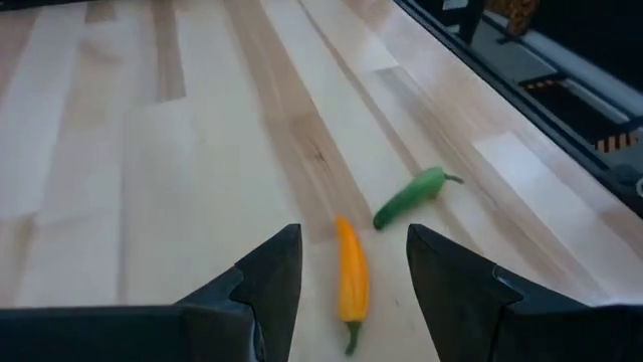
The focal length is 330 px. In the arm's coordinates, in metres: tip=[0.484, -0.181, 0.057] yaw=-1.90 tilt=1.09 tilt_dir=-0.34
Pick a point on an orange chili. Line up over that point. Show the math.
Orange chili: at (350, 274)
Spot straight below the gripper: (346, 303)
Error right in the picture ~ 0.001 m
Error up in the picture ~ 0.014 m
Picture right, in the arm's axes = (cos(yaw), sin(yaw)) = (cos(-1.90), sin(-1.90)) = (-0.323, -0.946)
Picture up, in the arm's axes = (-sin(yaw), cos(yaw)) = (0.946, -0.323)
Move = error right * picture right + error up * picture up = 0.001 * (-0.323, -0.946) + 0.014 * (0.946, -0.323) = (0.013, -0.005) m
Target = tip + move = (0.484, -0.181) + (0.013, -0.005) = (0.497, -0.186) m
Length of the move = sqrt(0.013**2 + (-0.005)**2) = 0.014 m
Already lined up (within 0.02 m)? 0.014 < 0.02, so yes
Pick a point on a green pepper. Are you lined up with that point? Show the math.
Green pepper: at (410, 196)
Spot straight below the gripper: (346, 303)
Error right in the picture ~ 0.038 m
Error up in the picture ~ 0.061 m
Picture right, in the arm's axes = (cos(yaw), sin(yaw)) = (cos(-1.90), sin(-1.90)) = (-0.323, -0.946)
Picture up, in the arm's axes = (-sin(yaw), cos(yaw)) = (0.946, -0.323)
Move = error right * picture right + error up * picture up = 0.038 * (-0.323, -0.946) + 0.061 * (0.946, -0.323) = (0.045, -0.056) m
Target = tip + move = (0.484, -0.181) + (0.045, -0.056) = (0.529, -0.237) m
Length of the move = sqrt(0.045**2 + (-0.056)**2) = 0.072 m
Lined up (within 0.02 m)? 0.072 >= 0.02, so no
